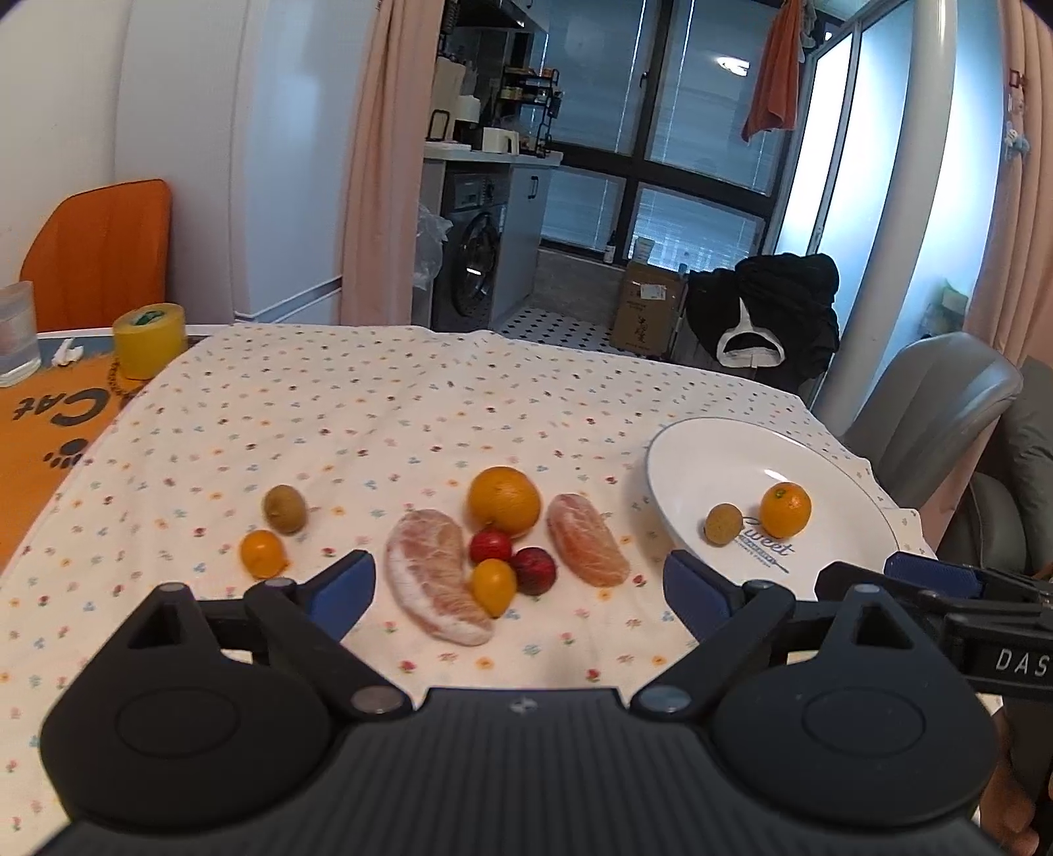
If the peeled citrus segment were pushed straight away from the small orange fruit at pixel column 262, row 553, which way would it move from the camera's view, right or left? Right
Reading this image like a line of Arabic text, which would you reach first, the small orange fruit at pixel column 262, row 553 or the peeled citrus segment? The peeled citrus segment
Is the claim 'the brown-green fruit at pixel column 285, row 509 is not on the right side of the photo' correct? Yes
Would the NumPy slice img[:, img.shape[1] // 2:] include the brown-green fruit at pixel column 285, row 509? No
